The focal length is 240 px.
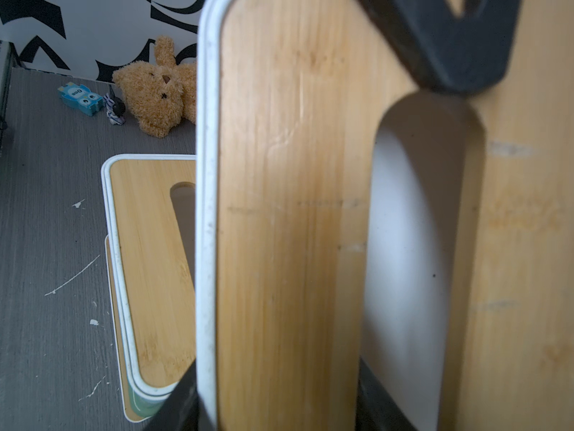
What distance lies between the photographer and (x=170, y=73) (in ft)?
1.691

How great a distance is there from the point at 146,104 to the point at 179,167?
15.14 inches

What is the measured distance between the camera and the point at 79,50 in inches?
21.63

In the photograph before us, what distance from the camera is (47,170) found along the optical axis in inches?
16.18

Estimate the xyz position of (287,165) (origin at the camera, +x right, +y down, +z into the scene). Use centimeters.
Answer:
(0.0, -1.2, 6.2)

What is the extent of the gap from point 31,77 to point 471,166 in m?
0.763

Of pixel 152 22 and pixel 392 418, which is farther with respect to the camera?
pixel 152 22

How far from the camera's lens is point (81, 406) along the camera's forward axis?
28.9 centimetres

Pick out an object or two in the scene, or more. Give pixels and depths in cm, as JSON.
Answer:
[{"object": "small blue owl toy", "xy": [81, 98], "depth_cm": 49.4}]

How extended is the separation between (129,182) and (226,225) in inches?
7.37

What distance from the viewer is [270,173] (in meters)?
0.062

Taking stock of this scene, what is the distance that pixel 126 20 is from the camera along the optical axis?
0.539 metres

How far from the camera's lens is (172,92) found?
0.524 meters

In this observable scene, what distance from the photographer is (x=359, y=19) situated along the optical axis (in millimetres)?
60

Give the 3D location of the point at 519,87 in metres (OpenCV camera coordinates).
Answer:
(0.060, -0.031, 0.065)

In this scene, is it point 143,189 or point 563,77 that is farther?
point 143,189

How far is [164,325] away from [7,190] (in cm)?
43.1

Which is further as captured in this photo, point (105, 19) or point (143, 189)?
point (105, 19)
